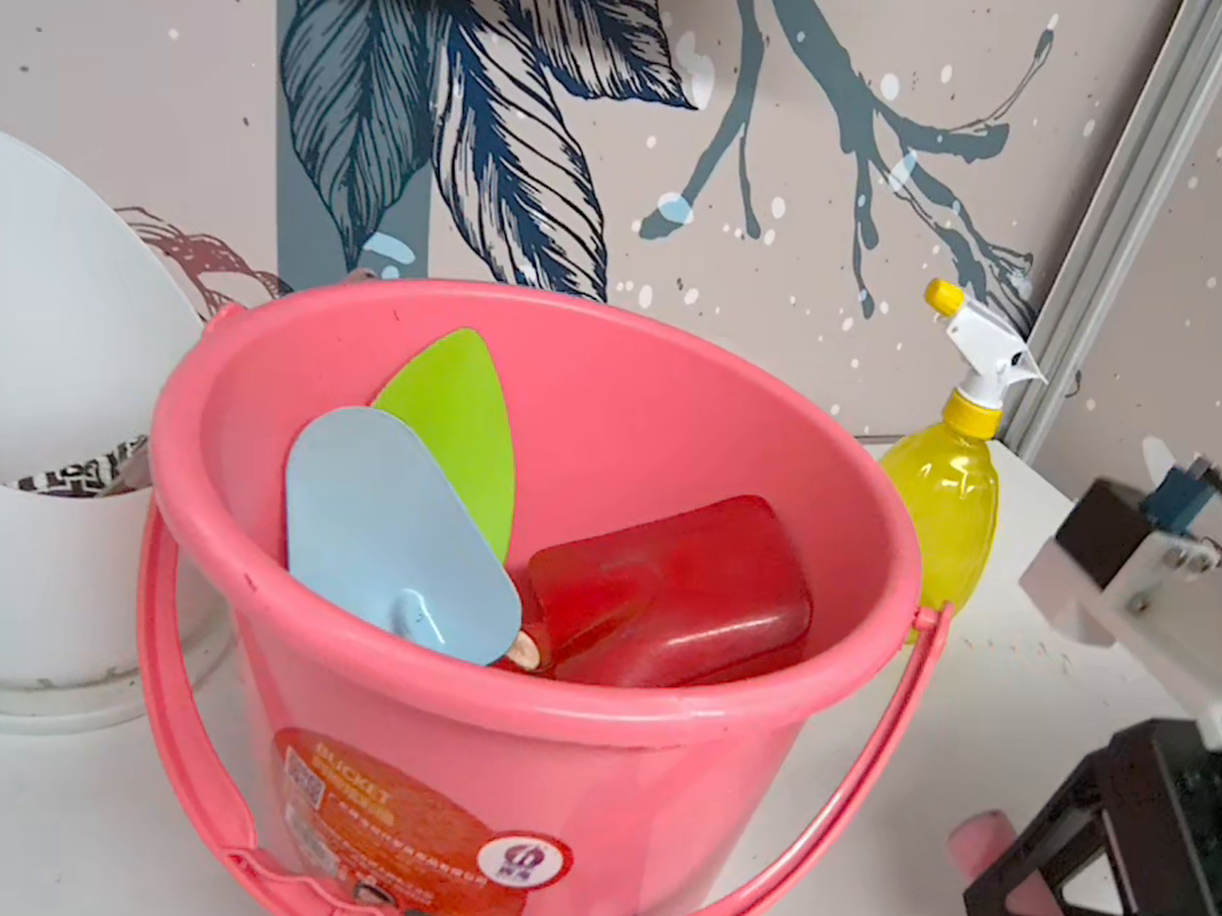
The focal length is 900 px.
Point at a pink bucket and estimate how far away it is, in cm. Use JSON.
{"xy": [491, 863], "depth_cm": 22.2}
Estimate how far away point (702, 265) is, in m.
0.665
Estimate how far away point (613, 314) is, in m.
0.345
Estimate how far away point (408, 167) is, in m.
0.523
